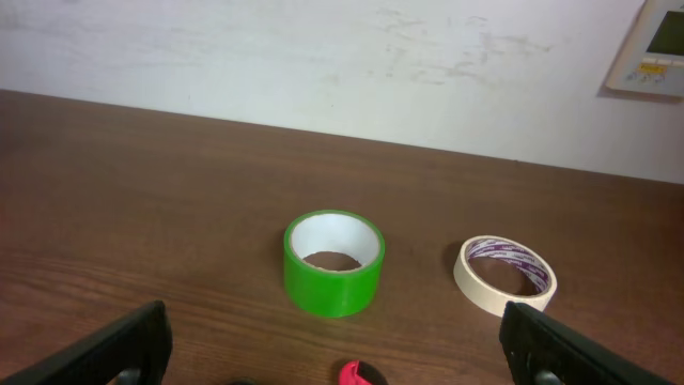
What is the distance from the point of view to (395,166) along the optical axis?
54.9cm

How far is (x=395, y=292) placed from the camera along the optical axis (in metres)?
0.327

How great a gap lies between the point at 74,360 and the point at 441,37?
1.876 feet

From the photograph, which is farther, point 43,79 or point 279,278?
point 43,79

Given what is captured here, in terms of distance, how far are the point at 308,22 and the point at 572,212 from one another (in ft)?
1.574

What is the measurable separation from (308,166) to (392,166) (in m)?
0.133

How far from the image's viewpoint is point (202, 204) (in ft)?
1.370

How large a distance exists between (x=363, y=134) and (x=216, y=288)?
1.301 ft

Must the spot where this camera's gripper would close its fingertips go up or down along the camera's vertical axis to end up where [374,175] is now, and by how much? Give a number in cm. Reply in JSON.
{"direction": "up", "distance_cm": 5.8}

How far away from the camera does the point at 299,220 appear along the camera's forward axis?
1.066 ft

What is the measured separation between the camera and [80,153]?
1.621 feet

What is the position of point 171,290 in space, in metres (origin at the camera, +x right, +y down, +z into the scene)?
(-0.148, 0.087, 0.305)

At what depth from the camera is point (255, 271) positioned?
1.095ft

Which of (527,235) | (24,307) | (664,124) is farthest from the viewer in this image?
(664,124)

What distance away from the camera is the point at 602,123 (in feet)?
1.823

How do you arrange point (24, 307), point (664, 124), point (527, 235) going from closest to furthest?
1. point (24, 307)
2. point (527, 235)
3. point (664, 124)

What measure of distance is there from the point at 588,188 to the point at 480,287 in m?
0.366

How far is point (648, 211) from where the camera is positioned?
50.1cm

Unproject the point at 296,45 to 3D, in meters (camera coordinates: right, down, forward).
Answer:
(-0.069, -0.238, 0.563)

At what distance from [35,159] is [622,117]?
0.872 m

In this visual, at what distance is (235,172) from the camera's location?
489 mm

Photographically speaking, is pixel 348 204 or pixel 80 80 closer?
pixel 348 204

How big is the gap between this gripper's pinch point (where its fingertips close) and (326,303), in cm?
20.2

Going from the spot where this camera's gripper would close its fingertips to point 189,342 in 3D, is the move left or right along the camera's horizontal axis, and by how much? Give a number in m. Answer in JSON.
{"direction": "left", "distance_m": 0.115}

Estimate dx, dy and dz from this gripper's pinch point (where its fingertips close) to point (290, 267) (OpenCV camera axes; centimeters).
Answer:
(-4.1, 2.9, 19.7)

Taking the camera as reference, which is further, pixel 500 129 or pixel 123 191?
pixel 500 129

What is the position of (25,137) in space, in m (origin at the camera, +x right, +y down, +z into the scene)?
(-0.477, -0.082, 0.522)
